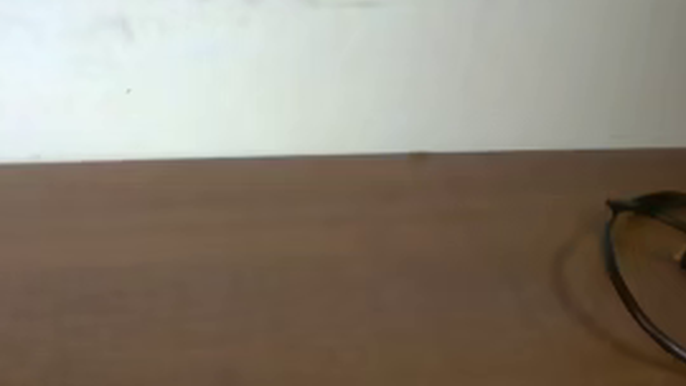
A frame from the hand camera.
What's the distance from my viewpoint to the spot at (613, 250)?
[A] 950 millimeters [B] 130 millimeters [C] 489 millimeters [D] 252 millimeters
[C] 489 millimeters
Of the spot at (326, 275) and the spot at (664, 39), which lies nearer to the camera?
[A] the spot at (664, 39) [B] the spot at (326, 275)
[B] the spot at (326, 275)
Find the real distance, not the image one, between the spot at (570, 222) and the spot at (326, 275).
[A] 349 millimeters [B] 702 millimeters [C] 1411 millimeters [D] 174 millimeters
[D] 174 millimeters
Is the camera more than 400 millimeters away from the spot at (59, 151)?
[A] Yes [B] No
[A] Yes
closer to camera: the spot at (570, 222) or the spot at (539, 79)?
[A] the spot at (539, 79) [B] the spot at (570, 222)
[B] the spot at (570, 222)
Work out how far the spot at (255, 67) is from the camera's viewpoint.
[A] 358 millimeters [B] 210 millimeters [C] 609 millimeters
[C] 609 millimeters
How far does the spot at (539, 79) sit from the spot at (613, 250)?
[A] 103 millimeters [B] 183 millimeters
[B] 183 millimeters
